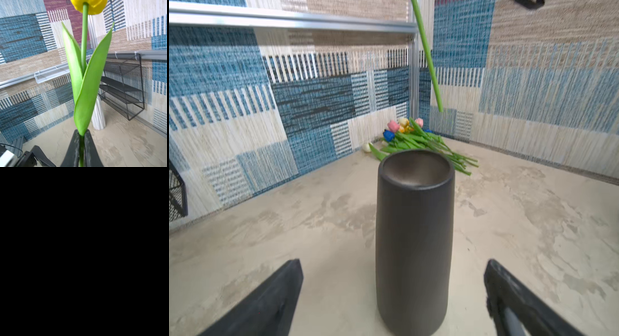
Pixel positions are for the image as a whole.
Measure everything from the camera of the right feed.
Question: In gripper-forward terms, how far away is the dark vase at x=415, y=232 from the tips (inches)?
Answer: 2.4

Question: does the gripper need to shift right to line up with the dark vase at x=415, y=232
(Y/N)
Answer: Y

